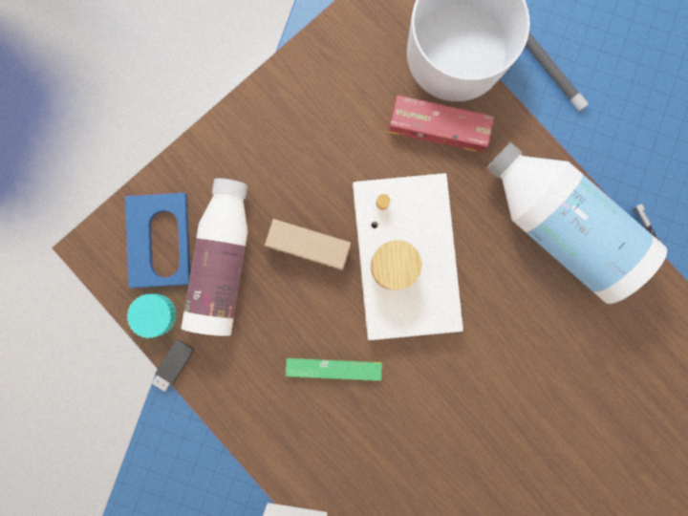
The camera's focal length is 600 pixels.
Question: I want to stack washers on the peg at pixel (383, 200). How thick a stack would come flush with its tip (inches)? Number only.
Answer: 0.7

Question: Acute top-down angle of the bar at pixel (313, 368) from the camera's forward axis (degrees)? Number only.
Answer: 88

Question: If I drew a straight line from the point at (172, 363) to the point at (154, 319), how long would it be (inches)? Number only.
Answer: 1.8

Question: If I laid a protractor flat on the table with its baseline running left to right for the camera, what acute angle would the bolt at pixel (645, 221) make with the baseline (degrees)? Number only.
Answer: 62

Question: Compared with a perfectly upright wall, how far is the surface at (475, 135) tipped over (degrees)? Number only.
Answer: 90

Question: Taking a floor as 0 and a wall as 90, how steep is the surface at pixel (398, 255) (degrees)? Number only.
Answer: 0

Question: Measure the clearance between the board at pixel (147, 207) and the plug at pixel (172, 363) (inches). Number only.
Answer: 2.0

